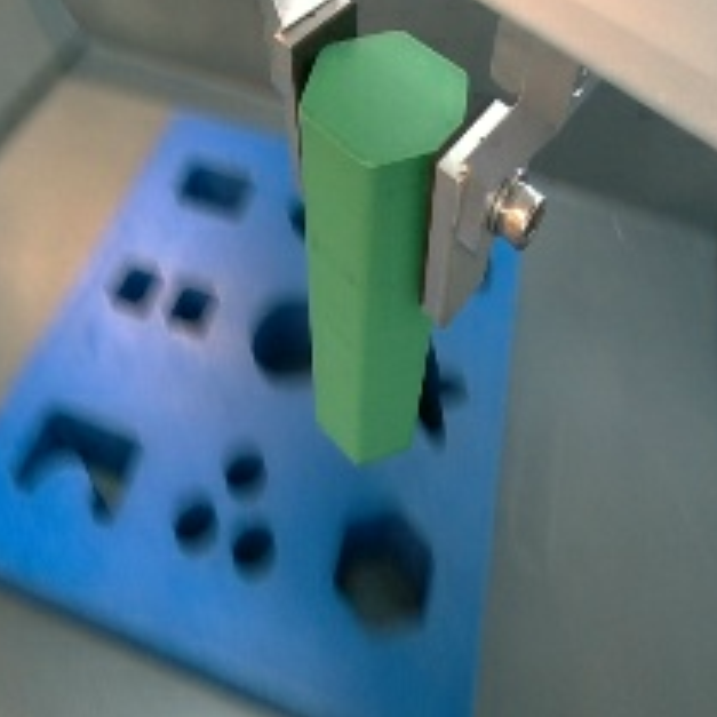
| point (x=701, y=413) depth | 325 millimeters. |
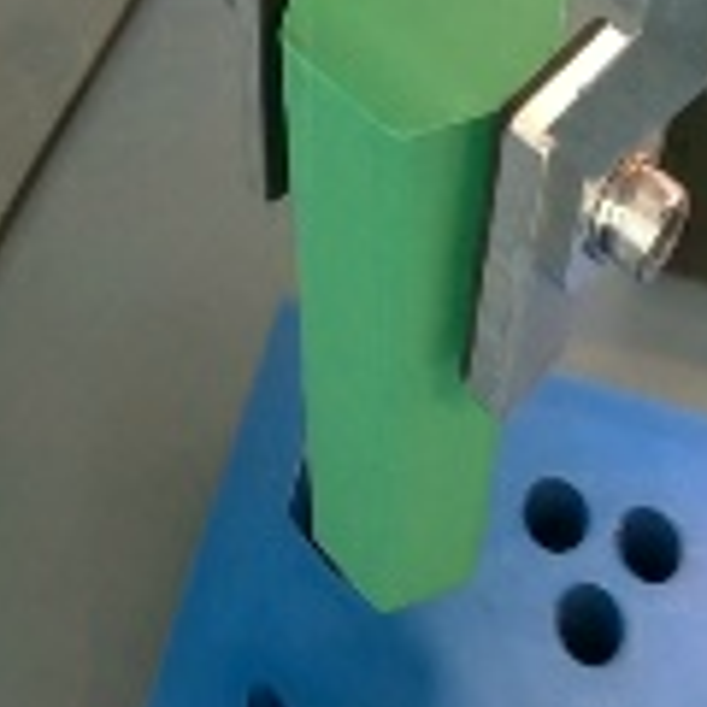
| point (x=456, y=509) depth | 183 millimeters. |
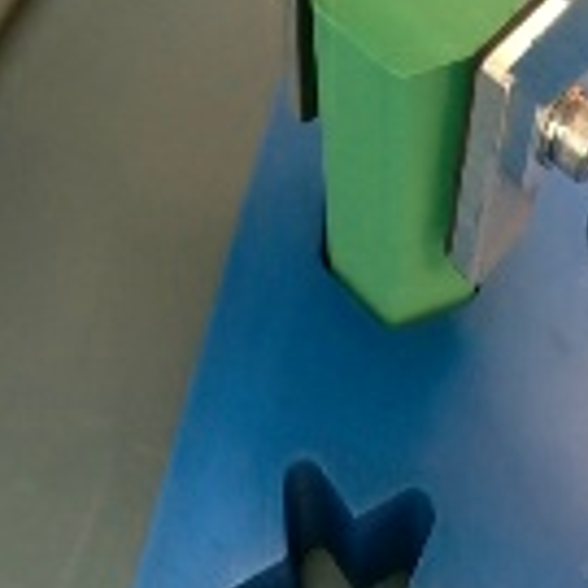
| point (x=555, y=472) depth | 142 millimeters. |
